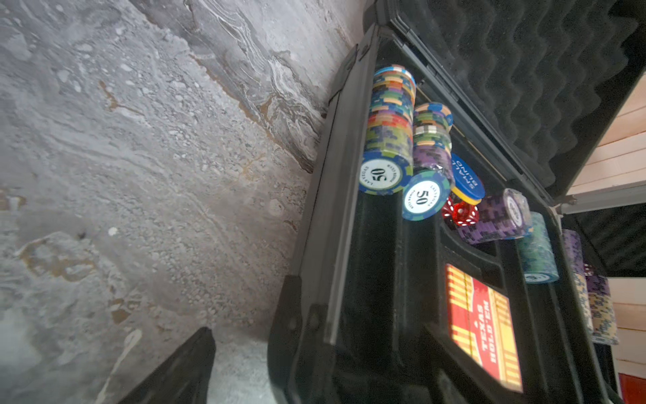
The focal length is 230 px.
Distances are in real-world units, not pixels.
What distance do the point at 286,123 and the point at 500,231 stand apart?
0.193m

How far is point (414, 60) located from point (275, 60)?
0.325 feet

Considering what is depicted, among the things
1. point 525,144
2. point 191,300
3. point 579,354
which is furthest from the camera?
point 525,144

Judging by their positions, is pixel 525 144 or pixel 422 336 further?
pixel 525 144

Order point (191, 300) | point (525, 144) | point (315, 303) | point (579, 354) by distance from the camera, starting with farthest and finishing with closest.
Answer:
point (525, 144) → point (579, 354) → point (191, 300) → point (315, 303)

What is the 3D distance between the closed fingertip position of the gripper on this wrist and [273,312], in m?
0.039

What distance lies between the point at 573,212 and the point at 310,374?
1.575 feet

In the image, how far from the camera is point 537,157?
25.9cm

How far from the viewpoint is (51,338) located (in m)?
0.082

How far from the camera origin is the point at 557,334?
8.16 inches

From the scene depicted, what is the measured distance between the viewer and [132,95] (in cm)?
11.1

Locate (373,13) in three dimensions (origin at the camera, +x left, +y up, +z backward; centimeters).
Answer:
(-3.9, 12.7, -15.8)

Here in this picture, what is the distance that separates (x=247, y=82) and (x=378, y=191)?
0.106m

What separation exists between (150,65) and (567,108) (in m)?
0.397

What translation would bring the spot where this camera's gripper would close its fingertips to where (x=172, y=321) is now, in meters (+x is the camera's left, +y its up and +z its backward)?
(0.065, 0.002, -0.007)

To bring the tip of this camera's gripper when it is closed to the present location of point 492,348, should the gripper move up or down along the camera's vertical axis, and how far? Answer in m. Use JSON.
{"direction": "down", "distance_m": 0.040}

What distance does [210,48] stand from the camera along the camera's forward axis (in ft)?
0.449

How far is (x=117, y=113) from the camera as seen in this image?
10.6 cm

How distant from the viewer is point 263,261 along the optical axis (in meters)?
0.129

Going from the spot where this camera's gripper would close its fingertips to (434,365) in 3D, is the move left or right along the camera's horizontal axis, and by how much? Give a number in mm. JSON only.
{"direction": "right", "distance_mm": 43}

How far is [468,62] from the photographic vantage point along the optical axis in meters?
0.206

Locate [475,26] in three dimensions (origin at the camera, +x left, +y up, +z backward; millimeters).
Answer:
(-140, 149, -199)

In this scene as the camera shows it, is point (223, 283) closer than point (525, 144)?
Yes

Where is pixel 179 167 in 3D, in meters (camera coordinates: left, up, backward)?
(0.070, 0.019, -0.116)

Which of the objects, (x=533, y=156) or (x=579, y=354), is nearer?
(x=579, y=354)

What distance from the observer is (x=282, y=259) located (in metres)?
0.135

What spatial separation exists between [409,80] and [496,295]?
0.538 ft
